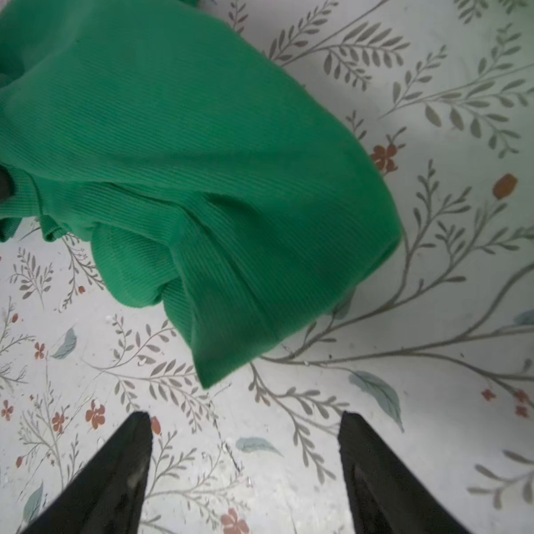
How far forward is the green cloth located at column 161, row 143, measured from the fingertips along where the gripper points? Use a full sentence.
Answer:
Counting only the direction the gripper points, the green cloth located at column 161, row 143 is ahead of the jaw tips by 7.6 centimeters.
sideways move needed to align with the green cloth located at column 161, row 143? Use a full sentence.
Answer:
The off-center distance of the green cloth located at column 161, row 143 from the gripper centerline is 3.5 centimeters to the left.
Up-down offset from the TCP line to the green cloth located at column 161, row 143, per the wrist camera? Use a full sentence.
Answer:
To bring the jaws onto the green cloth located at column 161, row 143 vertically in the wrist view, the gripper should travel 7.1 centimeters up.
